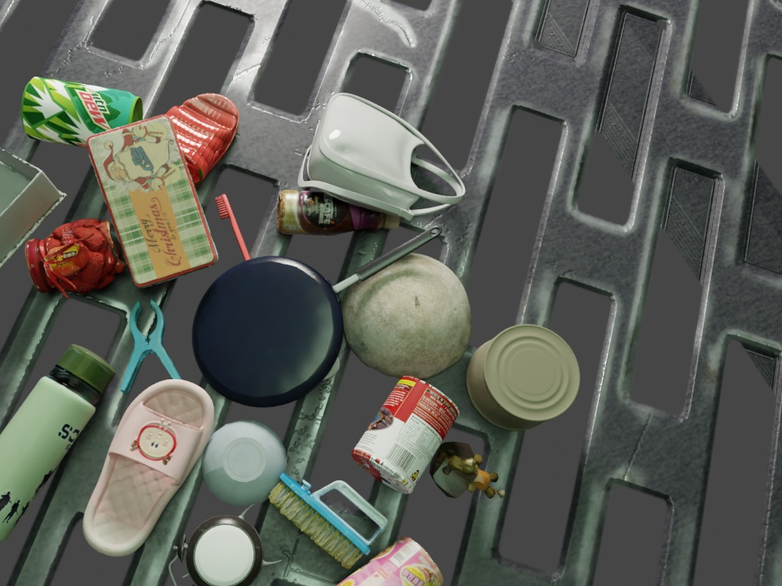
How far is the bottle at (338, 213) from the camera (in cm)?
101.8
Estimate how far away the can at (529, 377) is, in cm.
96.4
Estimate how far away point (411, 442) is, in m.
0.877
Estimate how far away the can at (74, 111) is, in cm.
101.2
